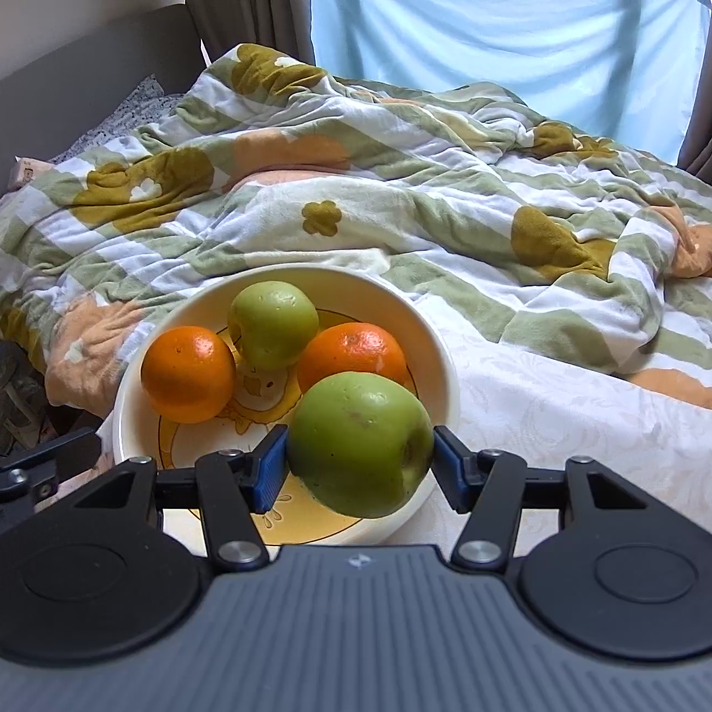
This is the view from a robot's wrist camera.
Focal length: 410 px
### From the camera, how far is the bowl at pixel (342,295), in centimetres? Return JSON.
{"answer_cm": 26.1}

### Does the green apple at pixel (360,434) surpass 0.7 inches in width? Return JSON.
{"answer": true}

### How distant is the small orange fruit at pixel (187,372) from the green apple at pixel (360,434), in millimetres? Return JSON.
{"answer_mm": 127}

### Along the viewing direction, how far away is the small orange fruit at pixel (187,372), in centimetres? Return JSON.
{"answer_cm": 20.0}

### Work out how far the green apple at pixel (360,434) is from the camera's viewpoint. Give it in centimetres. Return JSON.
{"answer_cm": 11.0}

